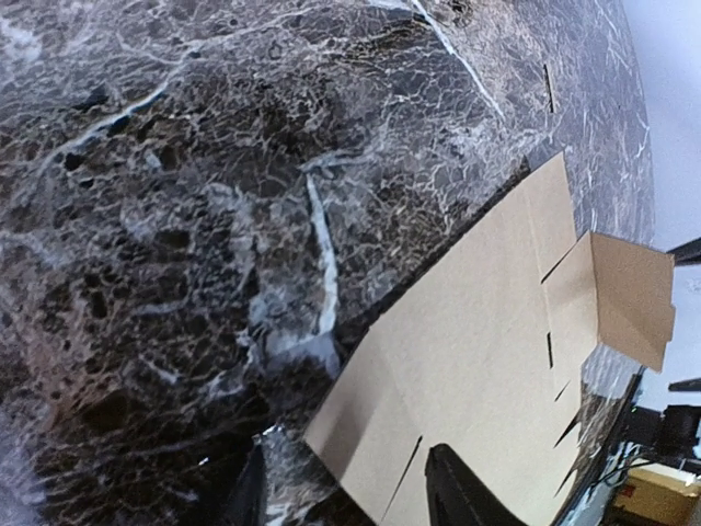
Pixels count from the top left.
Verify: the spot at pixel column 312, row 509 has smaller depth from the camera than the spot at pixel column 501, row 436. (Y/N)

Y

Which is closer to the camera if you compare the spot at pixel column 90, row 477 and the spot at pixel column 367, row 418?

The spot at pixel column 90, row 477

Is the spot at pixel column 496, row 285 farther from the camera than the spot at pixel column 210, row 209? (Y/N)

Y

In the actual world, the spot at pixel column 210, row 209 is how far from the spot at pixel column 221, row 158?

12 mm

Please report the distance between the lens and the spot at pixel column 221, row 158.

83 mm

